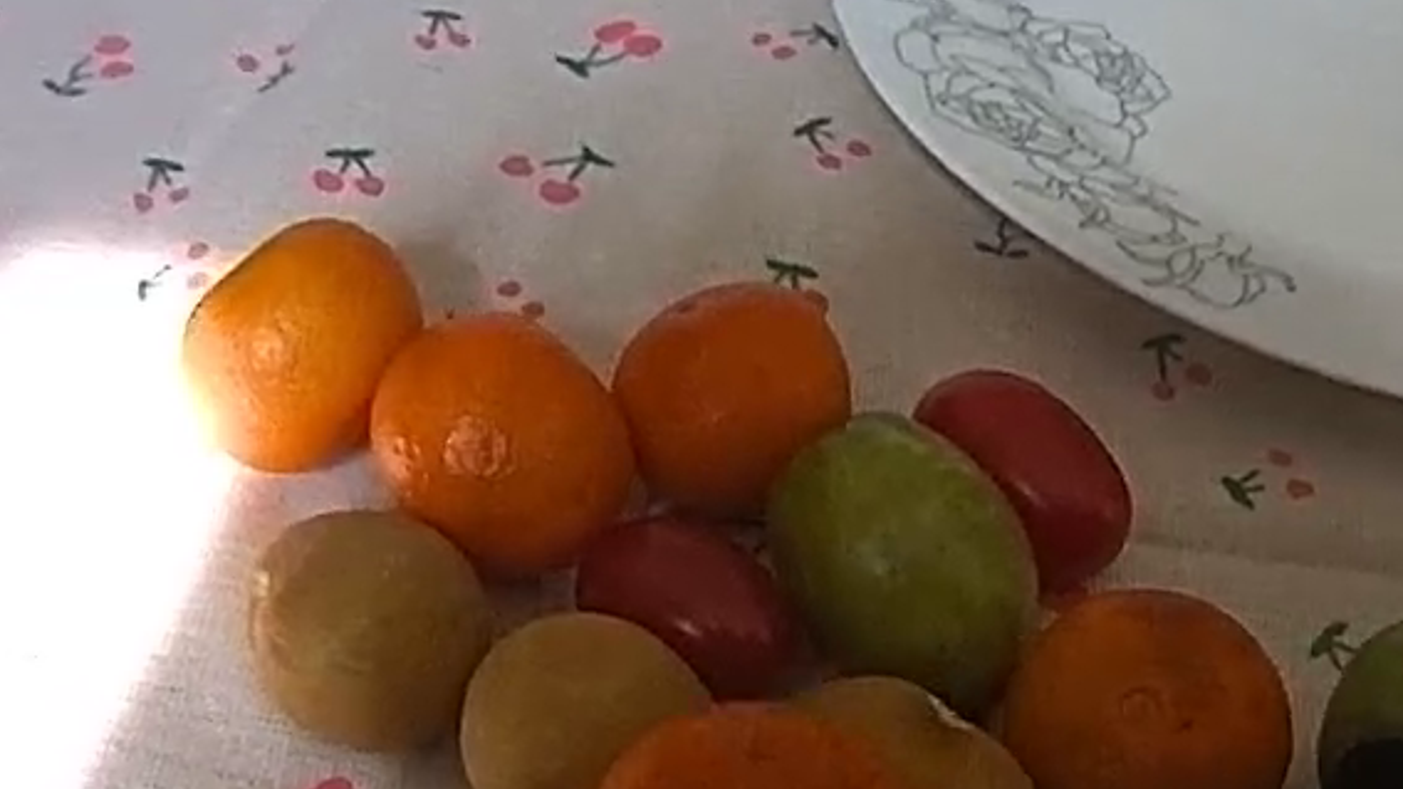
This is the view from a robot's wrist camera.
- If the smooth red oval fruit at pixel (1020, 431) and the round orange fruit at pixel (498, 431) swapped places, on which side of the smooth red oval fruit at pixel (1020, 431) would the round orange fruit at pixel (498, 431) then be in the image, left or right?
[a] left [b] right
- [b] right
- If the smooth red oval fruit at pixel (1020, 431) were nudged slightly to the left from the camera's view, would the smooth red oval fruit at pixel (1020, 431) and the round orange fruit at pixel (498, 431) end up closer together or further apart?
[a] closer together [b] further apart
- [a] closer together
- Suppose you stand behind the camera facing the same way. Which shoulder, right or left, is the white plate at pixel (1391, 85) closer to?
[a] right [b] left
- [a] right
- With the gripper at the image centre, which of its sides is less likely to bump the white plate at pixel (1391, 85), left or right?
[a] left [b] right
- [a] left
